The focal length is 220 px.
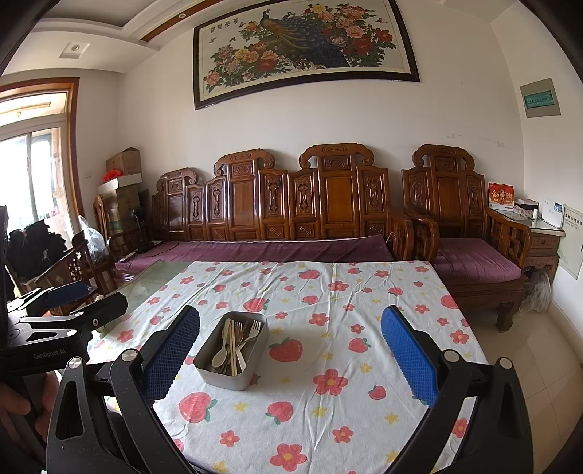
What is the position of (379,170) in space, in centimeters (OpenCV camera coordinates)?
(60.0, -50.8, 136.8)

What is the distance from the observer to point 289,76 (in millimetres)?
1307

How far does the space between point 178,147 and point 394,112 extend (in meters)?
1.81

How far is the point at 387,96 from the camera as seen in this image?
1.21 meters

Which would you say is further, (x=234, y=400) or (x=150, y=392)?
(x=234, y=400)

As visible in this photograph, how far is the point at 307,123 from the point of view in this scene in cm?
143.1

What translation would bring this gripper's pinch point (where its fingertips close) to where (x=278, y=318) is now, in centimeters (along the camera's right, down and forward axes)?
(-3.3, 16.6, 48.2)

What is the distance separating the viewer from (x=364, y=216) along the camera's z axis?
1.44m

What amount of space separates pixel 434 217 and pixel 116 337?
1.79 metres

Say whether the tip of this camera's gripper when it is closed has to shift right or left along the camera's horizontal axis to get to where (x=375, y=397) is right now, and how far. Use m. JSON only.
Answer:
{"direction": "right", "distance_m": 0.161}

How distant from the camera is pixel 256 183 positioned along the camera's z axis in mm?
1606

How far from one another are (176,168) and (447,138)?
7.453ft

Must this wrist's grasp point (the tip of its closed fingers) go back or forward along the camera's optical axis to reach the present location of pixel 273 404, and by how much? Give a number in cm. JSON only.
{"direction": "forward", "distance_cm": 22.3}

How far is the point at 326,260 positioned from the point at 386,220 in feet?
1.84

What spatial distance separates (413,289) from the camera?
0.65 m

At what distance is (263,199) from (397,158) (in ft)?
3.32

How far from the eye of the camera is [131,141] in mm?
1816

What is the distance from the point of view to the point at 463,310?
0.84 m

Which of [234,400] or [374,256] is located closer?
[234,400]

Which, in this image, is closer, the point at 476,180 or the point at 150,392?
the point at 150,392

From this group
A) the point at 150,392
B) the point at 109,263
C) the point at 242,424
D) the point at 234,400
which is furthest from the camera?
the point at 109,263

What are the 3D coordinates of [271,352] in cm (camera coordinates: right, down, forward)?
(-4.5, 25.2, 49.0)

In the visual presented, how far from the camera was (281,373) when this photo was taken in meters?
0.43

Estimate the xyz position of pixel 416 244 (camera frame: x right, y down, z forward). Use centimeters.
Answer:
(68.3, -1.0, 108.0)

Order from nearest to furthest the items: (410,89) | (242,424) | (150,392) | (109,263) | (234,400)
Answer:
(150,392)
(242,424)
(234,400)
(410,89)
(109,263)

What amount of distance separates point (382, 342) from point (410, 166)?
133.3cm

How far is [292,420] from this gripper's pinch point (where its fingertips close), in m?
0.33
